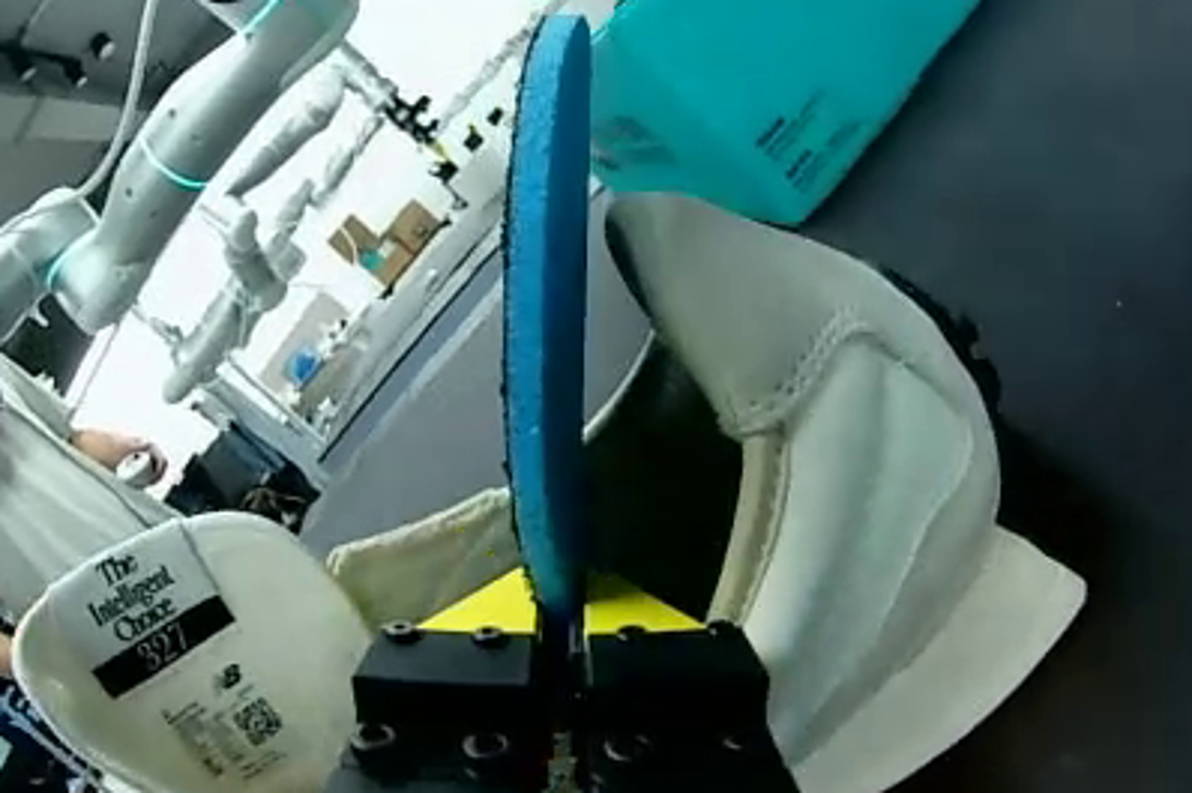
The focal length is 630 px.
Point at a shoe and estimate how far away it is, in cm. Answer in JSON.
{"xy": [864, 468], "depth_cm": 10.0}
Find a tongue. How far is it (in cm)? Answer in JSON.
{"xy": [178, 674], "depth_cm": 10.4}
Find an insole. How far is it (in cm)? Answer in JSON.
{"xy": [549, 285], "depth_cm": 7.7}
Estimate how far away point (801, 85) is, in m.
0.28
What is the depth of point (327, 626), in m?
0.12
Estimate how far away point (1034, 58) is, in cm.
21.7
